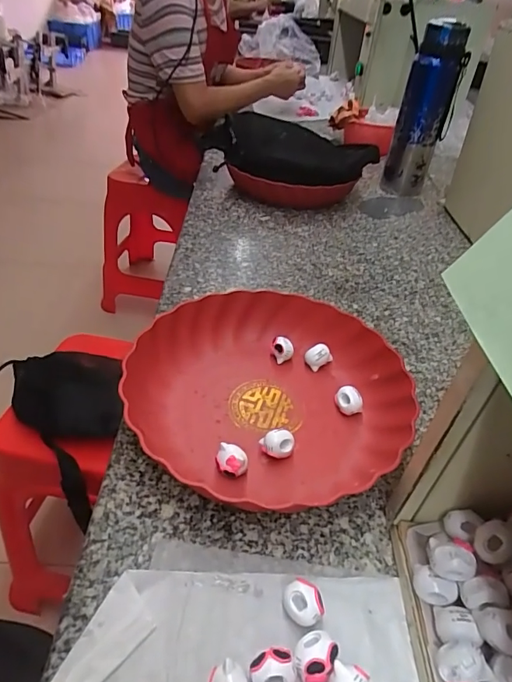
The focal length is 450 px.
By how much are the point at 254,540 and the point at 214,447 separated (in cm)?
8.4

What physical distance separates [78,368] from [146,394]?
1.285 ft

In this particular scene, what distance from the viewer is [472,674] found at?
0.237 m

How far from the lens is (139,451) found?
370 millimetres

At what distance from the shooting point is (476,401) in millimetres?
236

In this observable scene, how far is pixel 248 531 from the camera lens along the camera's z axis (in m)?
0.325

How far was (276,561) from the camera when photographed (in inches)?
12.21

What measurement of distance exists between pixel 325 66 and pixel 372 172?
1.389 m

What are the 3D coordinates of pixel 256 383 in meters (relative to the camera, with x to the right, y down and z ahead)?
(0.001, 0.041, 0.437)

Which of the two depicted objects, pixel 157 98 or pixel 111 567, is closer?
pixel 111 567

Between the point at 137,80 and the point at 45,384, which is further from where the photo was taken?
the point at 137,80

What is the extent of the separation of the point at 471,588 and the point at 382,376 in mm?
196

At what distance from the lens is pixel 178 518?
0.327 m

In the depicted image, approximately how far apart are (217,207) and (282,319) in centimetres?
36.0

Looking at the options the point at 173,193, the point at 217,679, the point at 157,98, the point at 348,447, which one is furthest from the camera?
the point at 173,193

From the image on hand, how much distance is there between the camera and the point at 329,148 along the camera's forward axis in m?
0.764

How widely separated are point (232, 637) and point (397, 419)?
0.686 feet

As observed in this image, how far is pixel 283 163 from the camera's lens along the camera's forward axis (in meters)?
0.772

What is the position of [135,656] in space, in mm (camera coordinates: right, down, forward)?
(-69, 181, 258)

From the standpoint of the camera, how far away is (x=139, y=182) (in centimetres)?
158.2

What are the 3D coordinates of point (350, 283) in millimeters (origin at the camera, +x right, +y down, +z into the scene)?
(128, -78, 610)

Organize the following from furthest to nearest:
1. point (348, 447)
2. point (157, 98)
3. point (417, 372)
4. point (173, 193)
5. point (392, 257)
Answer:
point (173, 193), point (157, 98), point (392, 257), point (417, 372), point (348, 447)

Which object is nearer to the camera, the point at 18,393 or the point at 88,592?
the point at 88,592
